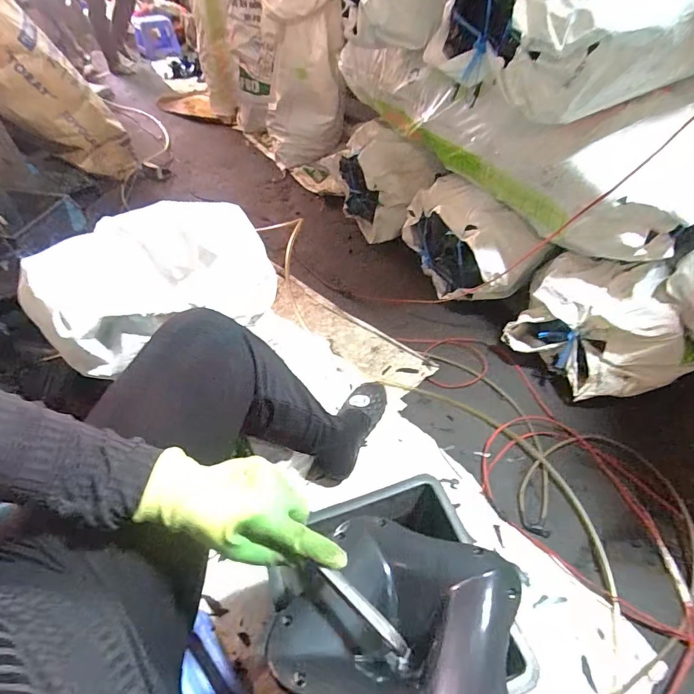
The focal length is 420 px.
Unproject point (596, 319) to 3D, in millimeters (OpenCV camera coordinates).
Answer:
(522, -58, 868)

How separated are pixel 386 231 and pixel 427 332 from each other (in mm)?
450

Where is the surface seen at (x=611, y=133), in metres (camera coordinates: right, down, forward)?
(0.482, -0.388, 0.755)

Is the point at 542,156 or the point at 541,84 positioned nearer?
the point at 541,84

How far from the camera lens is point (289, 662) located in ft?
1.054

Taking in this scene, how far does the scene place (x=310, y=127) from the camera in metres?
1.787

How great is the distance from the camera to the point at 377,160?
1296 mm

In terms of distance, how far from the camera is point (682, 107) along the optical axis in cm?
71.0

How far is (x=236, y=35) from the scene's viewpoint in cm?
195.0

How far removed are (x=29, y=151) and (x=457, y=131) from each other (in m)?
1.663

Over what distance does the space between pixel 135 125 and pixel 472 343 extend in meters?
2.320

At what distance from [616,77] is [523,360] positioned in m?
0.611

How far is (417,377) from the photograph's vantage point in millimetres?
1023

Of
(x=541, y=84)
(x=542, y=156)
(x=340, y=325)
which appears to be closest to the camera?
(x=541, y=84)

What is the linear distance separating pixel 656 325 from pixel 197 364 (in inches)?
33.72

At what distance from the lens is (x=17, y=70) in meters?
1.533

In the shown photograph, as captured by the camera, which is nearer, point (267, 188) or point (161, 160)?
point (267, 188)

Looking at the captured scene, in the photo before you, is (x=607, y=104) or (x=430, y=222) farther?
(x=430, y=222)

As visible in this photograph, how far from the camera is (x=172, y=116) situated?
7.900ft

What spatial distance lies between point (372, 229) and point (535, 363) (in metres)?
0.717

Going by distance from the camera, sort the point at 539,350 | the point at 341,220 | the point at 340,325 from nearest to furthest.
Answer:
the point at 539,350 → the point at 340,325 → the point at 341,220

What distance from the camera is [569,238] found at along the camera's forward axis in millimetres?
886

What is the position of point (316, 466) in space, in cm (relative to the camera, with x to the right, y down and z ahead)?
(-6.0, 23.9, 83.4)
